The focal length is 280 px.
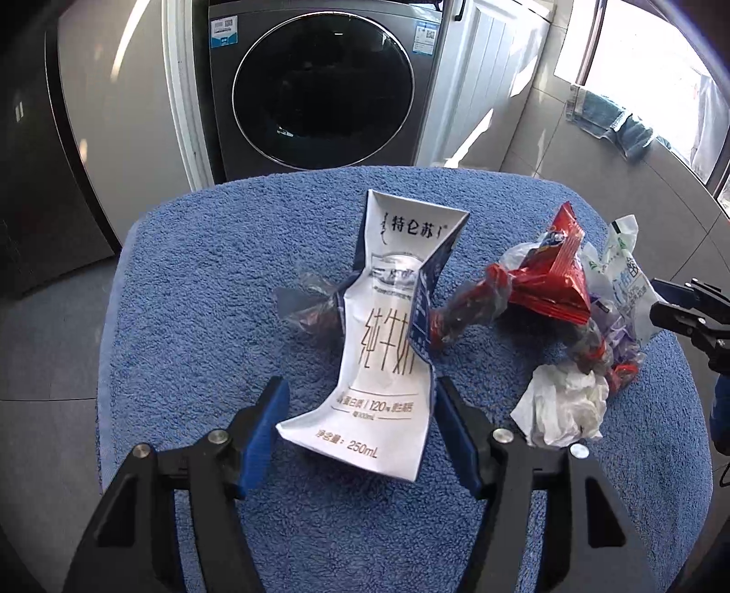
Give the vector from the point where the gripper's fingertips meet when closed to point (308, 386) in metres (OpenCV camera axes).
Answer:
(-0.026, 0.005, 0.006)

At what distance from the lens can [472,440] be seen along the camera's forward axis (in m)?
0.072

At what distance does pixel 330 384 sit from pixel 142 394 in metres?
0.111

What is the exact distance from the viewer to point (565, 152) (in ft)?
2.082

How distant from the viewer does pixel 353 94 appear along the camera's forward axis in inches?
22.88

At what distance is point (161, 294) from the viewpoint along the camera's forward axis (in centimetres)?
15.6

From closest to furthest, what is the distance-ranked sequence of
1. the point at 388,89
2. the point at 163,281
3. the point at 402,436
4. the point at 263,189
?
1. the point at 402,436
2. the point at 163,281
3. the point at 263,189
4. the point at 388,89

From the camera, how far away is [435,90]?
0.642 meters

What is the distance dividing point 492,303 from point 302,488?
124 millimetres

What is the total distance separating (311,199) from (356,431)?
0.188 meters

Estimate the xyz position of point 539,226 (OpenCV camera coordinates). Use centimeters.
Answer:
(18.6, -8.4, 23.9)

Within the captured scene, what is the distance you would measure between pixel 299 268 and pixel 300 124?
65.8 centimetres

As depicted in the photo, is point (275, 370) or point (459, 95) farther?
point (459, 95)

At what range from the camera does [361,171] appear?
250 mm

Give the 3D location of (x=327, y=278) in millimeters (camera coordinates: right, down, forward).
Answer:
(-21, -19, 175)

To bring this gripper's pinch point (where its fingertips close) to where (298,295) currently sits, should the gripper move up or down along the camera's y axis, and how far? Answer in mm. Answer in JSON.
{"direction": "up", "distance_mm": 42}

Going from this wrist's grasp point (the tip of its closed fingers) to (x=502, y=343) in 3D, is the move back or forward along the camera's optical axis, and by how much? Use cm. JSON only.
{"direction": "forward", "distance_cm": 3.1}

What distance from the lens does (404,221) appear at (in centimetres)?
13.2

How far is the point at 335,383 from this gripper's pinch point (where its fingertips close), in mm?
15

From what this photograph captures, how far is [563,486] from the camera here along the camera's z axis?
0.051 m

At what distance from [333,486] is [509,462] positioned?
0.083 meters

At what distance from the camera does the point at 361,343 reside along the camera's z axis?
11.4 cm

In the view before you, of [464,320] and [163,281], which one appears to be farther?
[163,281]

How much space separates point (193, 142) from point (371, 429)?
83.3cm

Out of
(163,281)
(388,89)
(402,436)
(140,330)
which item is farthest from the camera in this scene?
(388,89)

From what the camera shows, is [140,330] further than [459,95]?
No

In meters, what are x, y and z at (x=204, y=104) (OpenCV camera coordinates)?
(-0.414, -0.538, 0.509)
